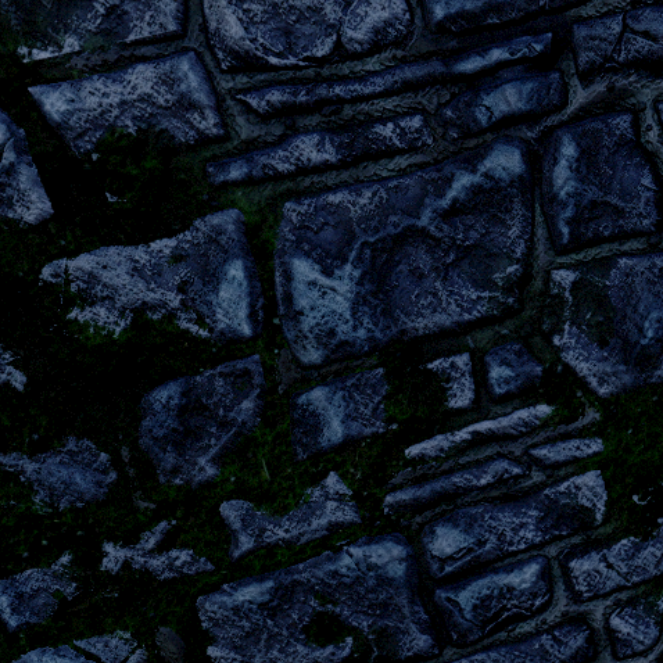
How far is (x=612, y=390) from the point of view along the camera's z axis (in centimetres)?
238

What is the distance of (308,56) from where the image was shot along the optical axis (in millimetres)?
1719

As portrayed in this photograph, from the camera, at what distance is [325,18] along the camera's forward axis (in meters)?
1.70

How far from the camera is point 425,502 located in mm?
2304

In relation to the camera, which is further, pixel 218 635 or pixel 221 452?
pixel 218 635

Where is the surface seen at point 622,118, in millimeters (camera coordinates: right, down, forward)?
(1292, -967, 2071)

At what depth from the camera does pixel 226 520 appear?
2103mm

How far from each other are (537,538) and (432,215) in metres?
1.76

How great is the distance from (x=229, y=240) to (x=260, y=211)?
0.58ft

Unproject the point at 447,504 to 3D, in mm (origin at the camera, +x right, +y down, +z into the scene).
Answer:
(554, 838, 2333)

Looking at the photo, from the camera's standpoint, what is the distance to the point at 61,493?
75.0 inches

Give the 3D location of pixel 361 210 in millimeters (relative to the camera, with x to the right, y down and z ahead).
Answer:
(121, -532, 1909)

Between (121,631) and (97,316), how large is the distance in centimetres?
151

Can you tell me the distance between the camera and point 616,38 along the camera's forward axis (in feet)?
6.50

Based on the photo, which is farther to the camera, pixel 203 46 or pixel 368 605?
pixel 368 605

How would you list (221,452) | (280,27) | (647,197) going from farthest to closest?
(647,197) > (221,452) > (280,27)

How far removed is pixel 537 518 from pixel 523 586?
387mm

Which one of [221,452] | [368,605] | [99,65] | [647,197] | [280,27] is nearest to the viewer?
[99,65]

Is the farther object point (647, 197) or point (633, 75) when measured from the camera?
point (647, 197)

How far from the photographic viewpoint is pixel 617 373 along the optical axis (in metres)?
2.37

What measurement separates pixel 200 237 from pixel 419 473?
4.98 feet

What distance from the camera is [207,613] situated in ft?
7.18

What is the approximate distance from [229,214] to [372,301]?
2.41 ft
